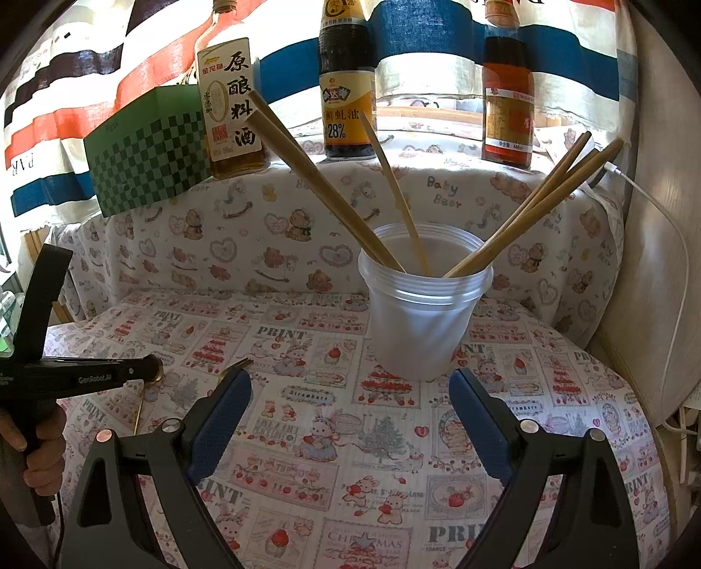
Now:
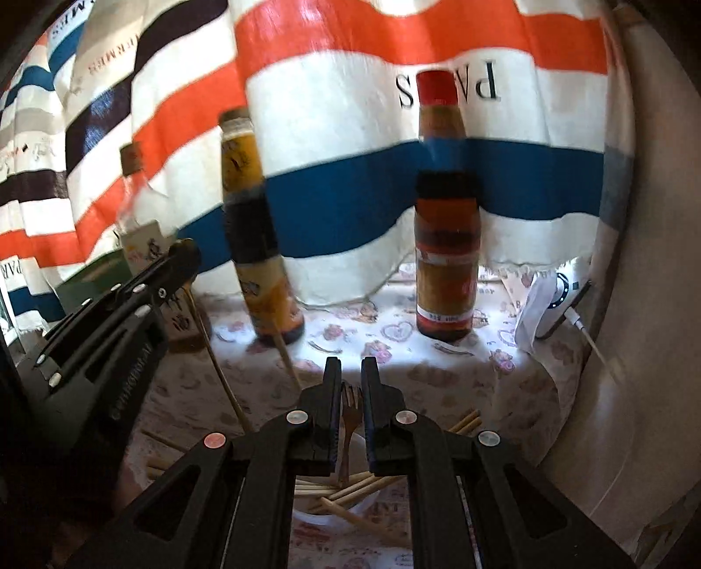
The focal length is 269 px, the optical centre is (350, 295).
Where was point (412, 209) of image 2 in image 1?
[480, 65]
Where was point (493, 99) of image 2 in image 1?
[540, 3]
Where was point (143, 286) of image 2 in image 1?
moved
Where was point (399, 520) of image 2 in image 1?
[486, 362]
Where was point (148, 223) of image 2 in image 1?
[236, 39]
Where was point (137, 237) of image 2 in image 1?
[219, 50]
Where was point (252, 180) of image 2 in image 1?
[355, 14]
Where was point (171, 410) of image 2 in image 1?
[197, 264]
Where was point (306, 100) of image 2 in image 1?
out of view
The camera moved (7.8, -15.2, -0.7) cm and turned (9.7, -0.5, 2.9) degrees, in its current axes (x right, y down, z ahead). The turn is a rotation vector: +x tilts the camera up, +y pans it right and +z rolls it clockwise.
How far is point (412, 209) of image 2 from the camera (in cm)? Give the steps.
Same point in image 1: (480, 65)
Lens distortion: too large to triangulate
Depth ≈ 23.4 cm
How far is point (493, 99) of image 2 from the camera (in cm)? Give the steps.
Same point in image 1: (540, 3)
Lens distortion: too large to triangulate
Depth ≈ 13.8 cm
